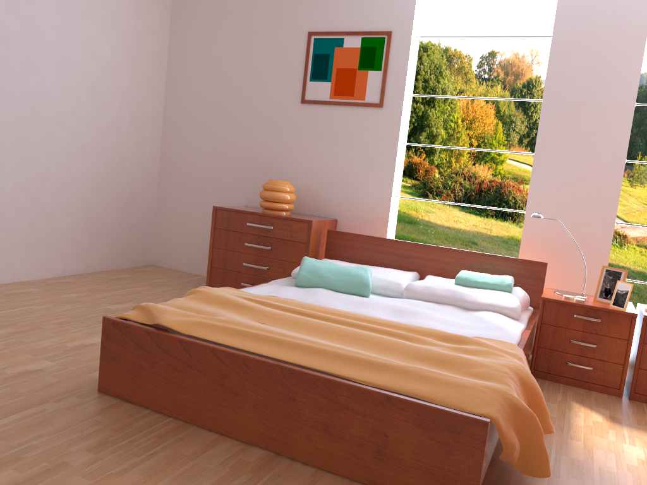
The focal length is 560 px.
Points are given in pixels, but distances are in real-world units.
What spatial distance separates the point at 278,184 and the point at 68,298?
5.08 ft

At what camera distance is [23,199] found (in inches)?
144

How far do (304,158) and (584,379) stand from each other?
7.84 feet

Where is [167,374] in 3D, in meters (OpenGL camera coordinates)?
(-0.56, -0.47, -1.99)

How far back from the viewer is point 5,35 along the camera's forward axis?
3.40 metres

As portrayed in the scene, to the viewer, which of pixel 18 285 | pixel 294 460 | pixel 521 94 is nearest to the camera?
pixel 294 460

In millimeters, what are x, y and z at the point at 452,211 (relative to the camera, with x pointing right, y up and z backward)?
(1334, 323, -5784)

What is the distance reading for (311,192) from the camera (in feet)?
13.7

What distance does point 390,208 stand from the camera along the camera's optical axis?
12.9ft

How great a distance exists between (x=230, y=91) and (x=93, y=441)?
3.22 metres

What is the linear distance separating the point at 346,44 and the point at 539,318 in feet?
7.61

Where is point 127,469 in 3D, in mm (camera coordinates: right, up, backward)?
(-571, -661, -1632)

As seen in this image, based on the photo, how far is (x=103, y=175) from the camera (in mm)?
4242

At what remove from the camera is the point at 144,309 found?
2.18 m

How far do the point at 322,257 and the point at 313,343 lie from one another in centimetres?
204

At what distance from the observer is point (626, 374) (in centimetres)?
274

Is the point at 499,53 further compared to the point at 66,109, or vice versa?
the point at 499,53

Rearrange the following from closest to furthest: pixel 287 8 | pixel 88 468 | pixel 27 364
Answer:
pixel 88 468, pixel 27 364, pixel 287 8

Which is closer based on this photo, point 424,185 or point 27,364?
point 27,364

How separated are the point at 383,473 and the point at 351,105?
2.87 m

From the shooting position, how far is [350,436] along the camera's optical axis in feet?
5.58

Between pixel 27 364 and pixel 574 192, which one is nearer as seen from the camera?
pixel 27 364

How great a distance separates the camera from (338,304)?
8.87ft
